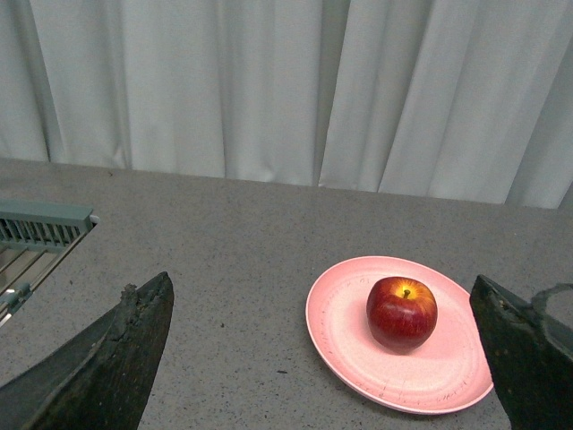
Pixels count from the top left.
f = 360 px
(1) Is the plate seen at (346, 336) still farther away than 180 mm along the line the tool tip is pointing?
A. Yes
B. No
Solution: A.
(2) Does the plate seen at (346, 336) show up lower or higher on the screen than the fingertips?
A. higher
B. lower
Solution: B.
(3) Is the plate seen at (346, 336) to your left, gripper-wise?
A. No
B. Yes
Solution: A.
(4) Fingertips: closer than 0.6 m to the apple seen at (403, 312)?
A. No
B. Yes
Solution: B.
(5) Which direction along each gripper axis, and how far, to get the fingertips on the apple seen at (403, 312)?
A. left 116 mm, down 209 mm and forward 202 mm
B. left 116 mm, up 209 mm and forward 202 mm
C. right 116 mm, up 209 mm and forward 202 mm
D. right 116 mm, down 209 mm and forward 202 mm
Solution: D.
